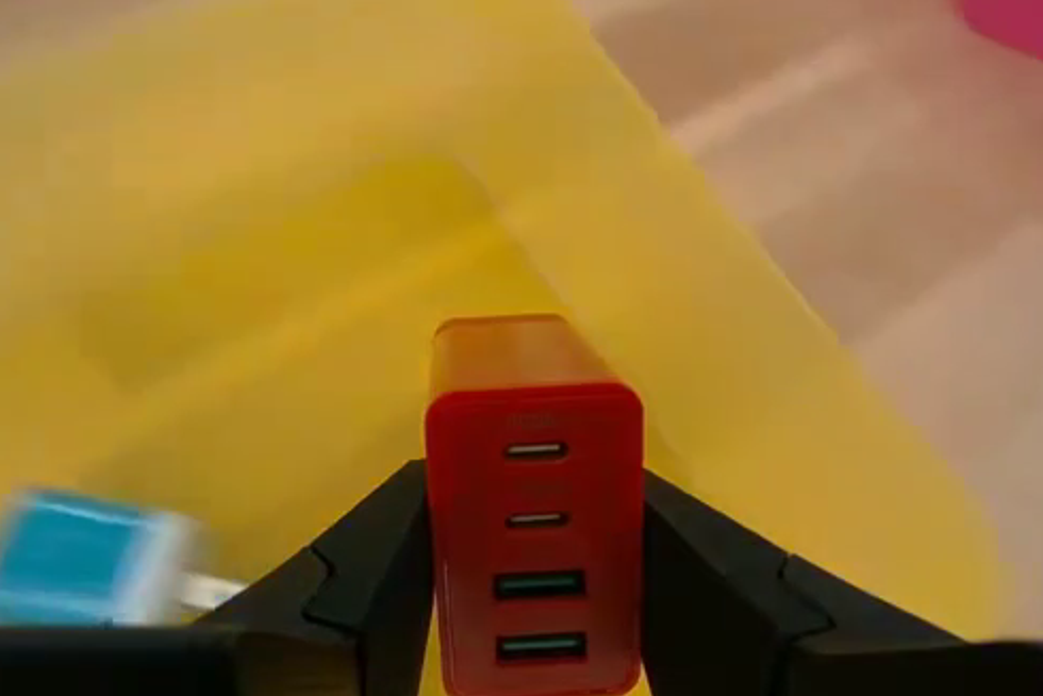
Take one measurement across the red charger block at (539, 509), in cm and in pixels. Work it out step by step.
Real size ≈ 2.7 cm
Endpoints: (431, 509), (641, 509)
Size in pixels = 641 − 431 = 210 px
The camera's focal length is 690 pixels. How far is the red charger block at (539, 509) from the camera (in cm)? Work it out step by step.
Depth = focal length × real size ÷ size in pixels = 690 × 2.7 ÷ 210 = 8.9 cm
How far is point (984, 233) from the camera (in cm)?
24.2
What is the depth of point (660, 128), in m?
0.234
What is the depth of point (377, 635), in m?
0.064
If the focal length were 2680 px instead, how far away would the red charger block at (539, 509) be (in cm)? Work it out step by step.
Depth = focal length × real size ÷ size in pixels = 2680 × 2.7 ÷ 210 = 34.5 cm
